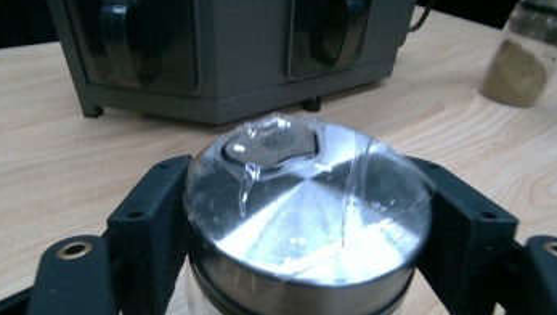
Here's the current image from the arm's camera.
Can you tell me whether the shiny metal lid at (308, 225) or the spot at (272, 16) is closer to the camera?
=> shiny metal lid at (308, 225)
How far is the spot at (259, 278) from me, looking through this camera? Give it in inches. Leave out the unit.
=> 2.5
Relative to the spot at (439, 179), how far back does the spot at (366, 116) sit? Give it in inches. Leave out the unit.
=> 8.2
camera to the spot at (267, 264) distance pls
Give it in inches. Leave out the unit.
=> 2.5
